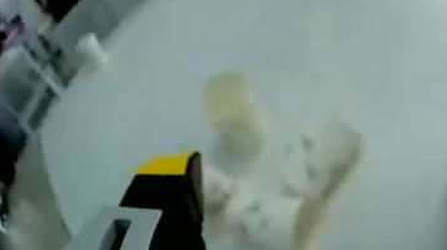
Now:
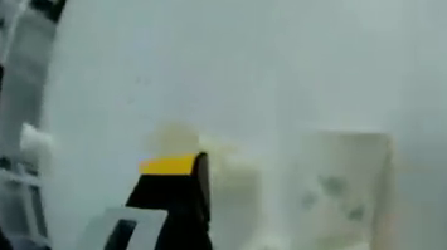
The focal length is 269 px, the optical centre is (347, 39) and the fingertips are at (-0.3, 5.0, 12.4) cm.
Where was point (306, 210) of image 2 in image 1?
[282, 158]
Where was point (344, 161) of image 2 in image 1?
[323, 132]
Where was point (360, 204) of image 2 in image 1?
[317, 167]
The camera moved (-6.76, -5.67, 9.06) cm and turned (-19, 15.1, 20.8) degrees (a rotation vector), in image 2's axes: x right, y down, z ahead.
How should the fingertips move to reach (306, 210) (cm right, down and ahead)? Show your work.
Same point in image 1: (282, 158)
Lens distortion: too large to triangulate
Depth ≈ 16.1 cm
Right of the camera ≈ -2.9 cm
Down from the camera ≈ 12.1 cm
From the fingertips = (right, down, depth) - fingertips = (-2.9, 12.1, 16.1) - (-0.3, 5.0, 12.4) = (-2.6, 7.1, 3.7) cm
Would closing now pinch that exact spot? no
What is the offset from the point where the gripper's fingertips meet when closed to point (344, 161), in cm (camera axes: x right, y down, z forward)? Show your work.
Same point in image 1: (323, 132)
Lens distortion: large, but it mostly cancels out here
Corrected for the turn = (323, 132) rotated by (19, -15.1, -20.8) degrees = (272, 58)
Parallax in y = 58 - 161 = -103 px
Pixels from centre = 58 - 39 = 19 px
Depth = (focal length * move down - pixels from centre * move ahead) / parallax = (269 * (-5.67) - 19 * 9.06) / (-103) = (-1525.23 - 172.14) / (-103) = -1697.37 / (-103) = 16.5 cm
Right of the camera ≈ -0.2 cm
Down from the camera ≈ 8.0 cm
From the fingertips = (right, down, depth) - fingertips = (-0.2, 8.0, 16.5) - (-0.3, 5.0, 12.4) = (0.1, 3.0, 4.1) cm
Would closing now pinch that exact spot? no
